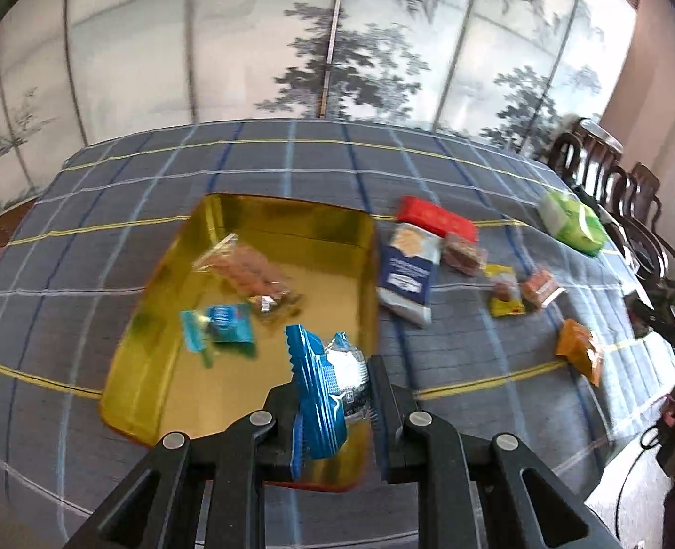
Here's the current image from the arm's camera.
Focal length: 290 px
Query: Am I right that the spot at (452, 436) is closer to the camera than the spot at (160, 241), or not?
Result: Yes
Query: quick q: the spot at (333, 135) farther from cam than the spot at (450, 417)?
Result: Yes
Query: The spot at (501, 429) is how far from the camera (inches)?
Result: 7.8 inches
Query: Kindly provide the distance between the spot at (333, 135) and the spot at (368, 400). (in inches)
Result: 20.4 inches
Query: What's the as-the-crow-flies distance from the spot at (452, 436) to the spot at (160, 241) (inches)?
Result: 13.2 inches
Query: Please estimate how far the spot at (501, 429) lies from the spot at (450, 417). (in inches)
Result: 2.1 inches
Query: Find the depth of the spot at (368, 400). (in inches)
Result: 3.9 inches
